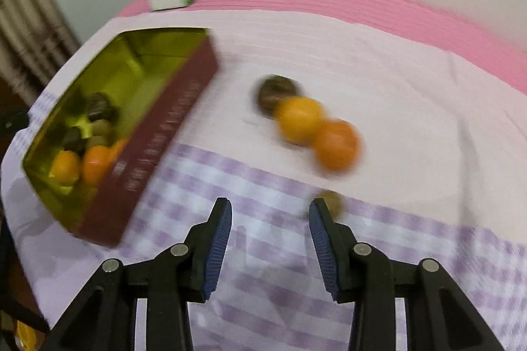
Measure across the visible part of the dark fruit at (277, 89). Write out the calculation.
Actual span: about 3.8 cm
Edges: (257, 106), (291, 79)
Apparent span = sqrt((291 - 257)^2 + (106 - 79)^2) = 43 px
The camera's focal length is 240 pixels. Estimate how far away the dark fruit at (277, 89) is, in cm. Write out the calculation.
Depth = focal length * actual span / apparent span = 240 * 3.8 / 43 = 21.2 cm
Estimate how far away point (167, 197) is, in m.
0.181
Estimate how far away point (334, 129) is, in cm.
16.2
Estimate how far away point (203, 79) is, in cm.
23.3
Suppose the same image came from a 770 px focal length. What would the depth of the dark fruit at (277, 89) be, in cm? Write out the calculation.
Depth = focal length * actual span / apparent span = 770 * 3.8 / 43 = 68.0 cm
